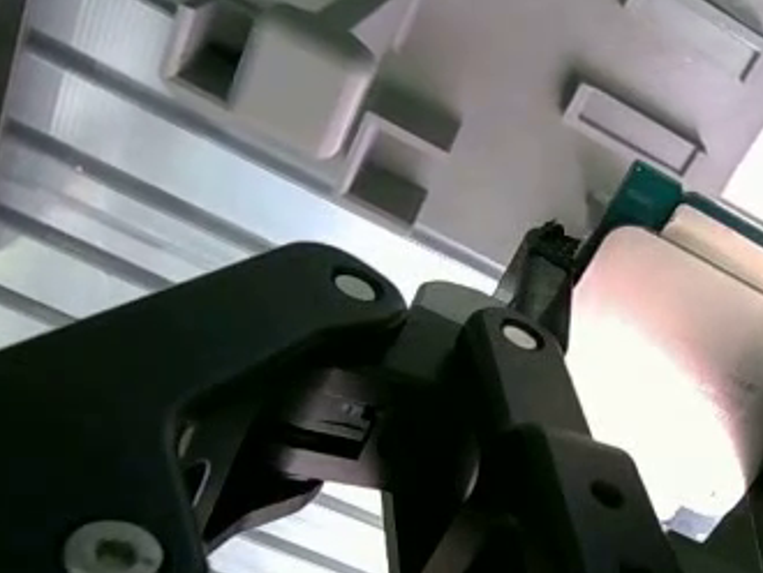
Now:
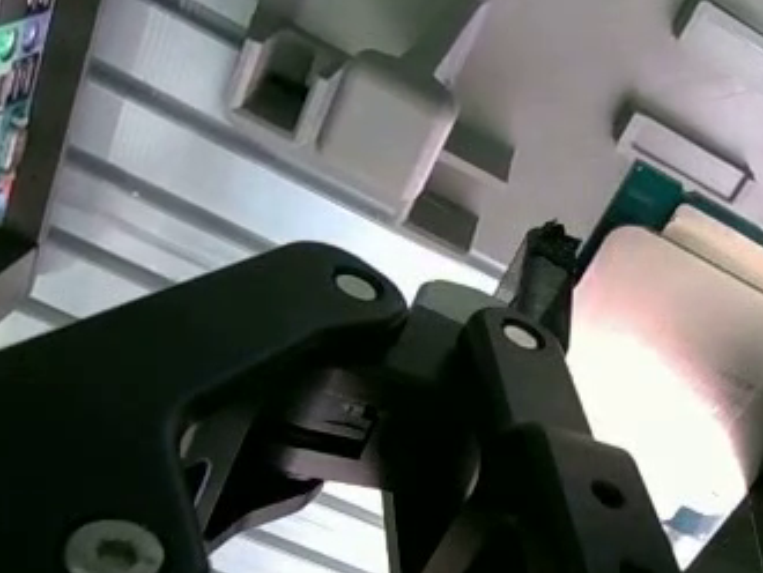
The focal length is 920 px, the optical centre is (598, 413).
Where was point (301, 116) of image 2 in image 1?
[233, 82]
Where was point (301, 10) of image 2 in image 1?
out of view
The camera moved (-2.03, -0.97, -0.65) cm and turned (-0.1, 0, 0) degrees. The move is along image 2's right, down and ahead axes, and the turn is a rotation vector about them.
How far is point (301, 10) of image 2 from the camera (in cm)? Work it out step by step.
Match in image 1: out of view, so can't triangulate
Depth by eye ≈ 34.3 cm
